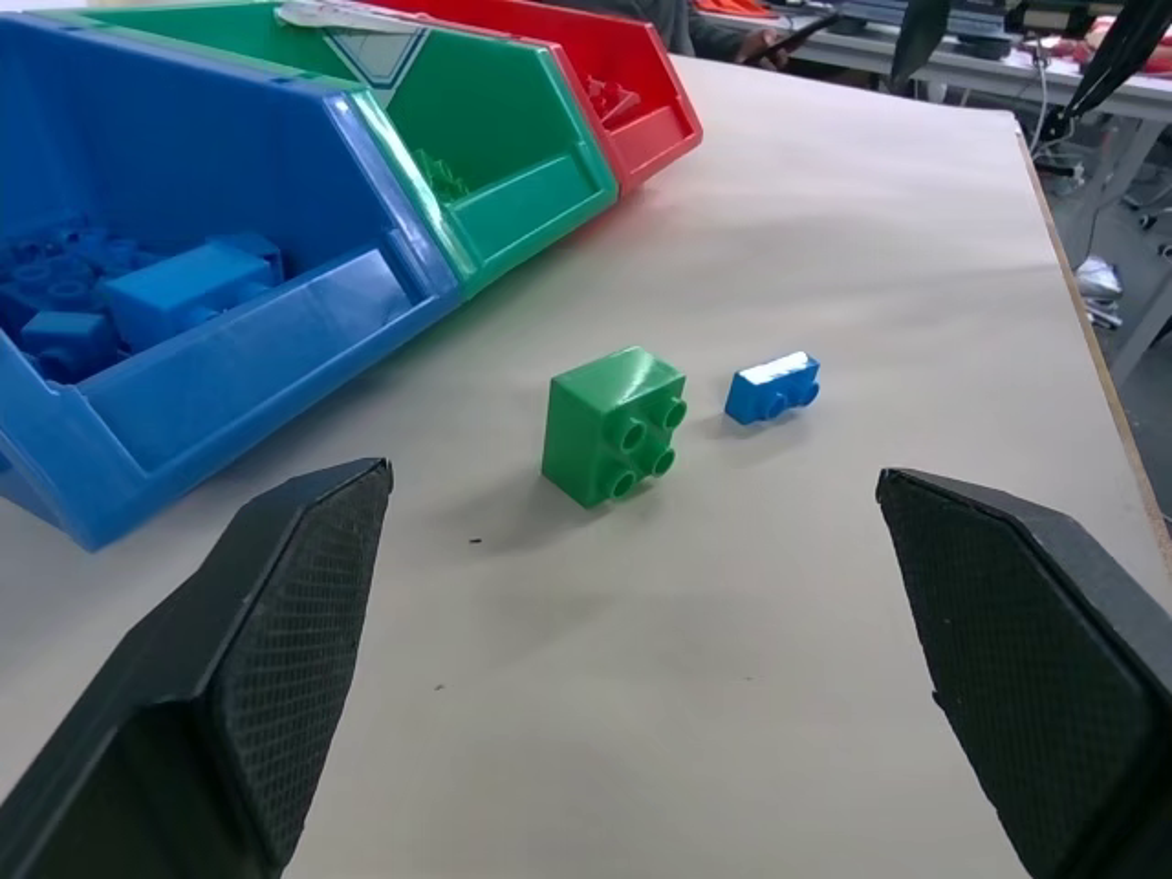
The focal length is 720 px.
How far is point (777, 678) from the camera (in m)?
0.151
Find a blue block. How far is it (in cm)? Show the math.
Location: (779, 385)
Edges: (725, 405), (815, 374)
Span in pixels = sqrt((815 - 725)^2 + (405 - 374)^2) = 95 px
True span ≈ 3.2 cm
Distance from the camera = focal length * true span / span in pixels = 720 * 3.2 / 95 = 24.3 cm
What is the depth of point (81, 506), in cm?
12.5
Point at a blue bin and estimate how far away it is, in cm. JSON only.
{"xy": [156, 416], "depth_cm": 14.0}
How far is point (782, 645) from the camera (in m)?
0.158
